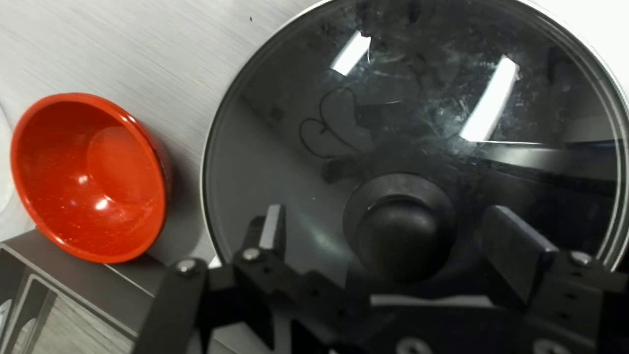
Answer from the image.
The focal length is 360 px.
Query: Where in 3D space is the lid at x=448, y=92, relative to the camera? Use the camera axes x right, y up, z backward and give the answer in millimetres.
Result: (66, 43, -179)
